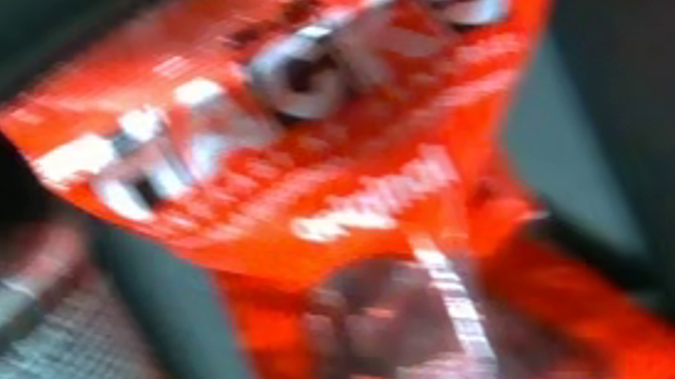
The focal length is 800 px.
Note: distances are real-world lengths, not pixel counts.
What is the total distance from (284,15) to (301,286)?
5.8cm

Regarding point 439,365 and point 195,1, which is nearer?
point 195,1

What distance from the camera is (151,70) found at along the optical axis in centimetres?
13.8

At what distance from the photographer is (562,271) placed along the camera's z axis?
19.1 centimetres

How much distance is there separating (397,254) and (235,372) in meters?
0.074

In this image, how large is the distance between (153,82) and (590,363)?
0.373ft

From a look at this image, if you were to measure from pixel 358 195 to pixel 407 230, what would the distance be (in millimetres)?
11

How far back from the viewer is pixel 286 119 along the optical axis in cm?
14.8

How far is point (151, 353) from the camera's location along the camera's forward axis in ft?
0.666

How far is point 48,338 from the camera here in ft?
0.450

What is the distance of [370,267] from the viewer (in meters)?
0.160

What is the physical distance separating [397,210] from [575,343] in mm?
63

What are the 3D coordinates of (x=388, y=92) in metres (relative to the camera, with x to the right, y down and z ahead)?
(0.008, -0.017, 0.150)

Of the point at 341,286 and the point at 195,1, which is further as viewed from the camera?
the point at 341,286

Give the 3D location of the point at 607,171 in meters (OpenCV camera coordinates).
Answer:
(0.067, -0.004, 0.220)

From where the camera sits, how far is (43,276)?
138 millimetres

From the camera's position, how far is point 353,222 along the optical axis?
0.149 meters

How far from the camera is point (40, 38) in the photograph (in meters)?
0.116

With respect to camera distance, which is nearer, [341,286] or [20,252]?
[20,252]

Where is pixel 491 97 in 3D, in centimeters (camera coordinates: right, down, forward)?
(2.7, -1.7, 15.7)

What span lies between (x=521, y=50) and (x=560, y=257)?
2.26 inches
